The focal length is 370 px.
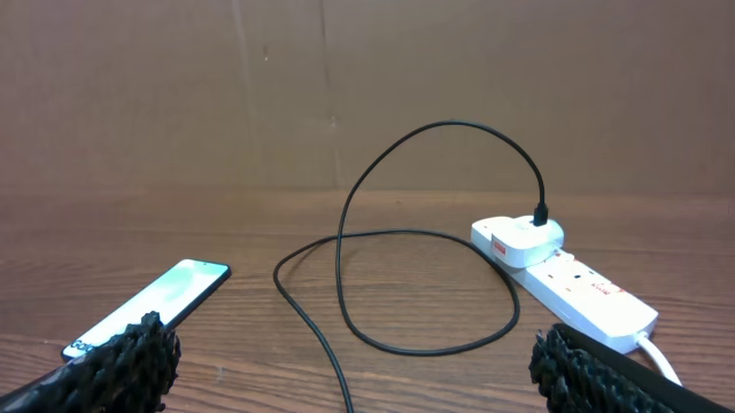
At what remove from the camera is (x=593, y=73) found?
51.9cm

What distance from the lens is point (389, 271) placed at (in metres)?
0.429

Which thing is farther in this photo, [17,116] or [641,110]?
[17,116]

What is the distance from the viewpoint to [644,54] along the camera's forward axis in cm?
49.9

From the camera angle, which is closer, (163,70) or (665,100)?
(665,100)

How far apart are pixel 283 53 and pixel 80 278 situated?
416 mm

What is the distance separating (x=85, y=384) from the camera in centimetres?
6.5

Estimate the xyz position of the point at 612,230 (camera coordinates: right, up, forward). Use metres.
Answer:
(0.319, -0.032, 0.475)

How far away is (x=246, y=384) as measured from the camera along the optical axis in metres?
0.302

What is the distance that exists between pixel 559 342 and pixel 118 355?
0.319ft

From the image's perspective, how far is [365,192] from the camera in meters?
0.635

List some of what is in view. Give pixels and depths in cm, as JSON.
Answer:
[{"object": "table", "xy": [396, 294], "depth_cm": 39.0}, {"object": "white plug", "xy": [519, 236], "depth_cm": 37.5}, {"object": "socket", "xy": [583, 290], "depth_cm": 33.8}]

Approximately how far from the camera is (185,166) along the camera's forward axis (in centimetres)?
69.5

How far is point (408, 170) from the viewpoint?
0.622 m

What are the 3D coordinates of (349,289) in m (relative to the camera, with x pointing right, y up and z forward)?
(-0.016, -0.092, 0.403)

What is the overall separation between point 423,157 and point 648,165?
0.334 meters

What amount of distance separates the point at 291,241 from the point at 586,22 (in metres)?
0.495

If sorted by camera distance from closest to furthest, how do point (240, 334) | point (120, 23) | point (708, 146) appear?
point (240, 334)
point (708, 146)
point (120, 23)
